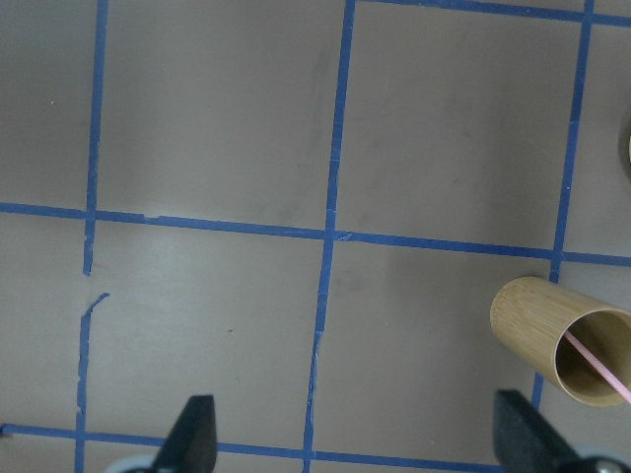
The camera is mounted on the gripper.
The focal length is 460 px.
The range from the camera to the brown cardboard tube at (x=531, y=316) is 401mm.
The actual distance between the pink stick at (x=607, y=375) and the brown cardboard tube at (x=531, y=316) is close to 71mm.
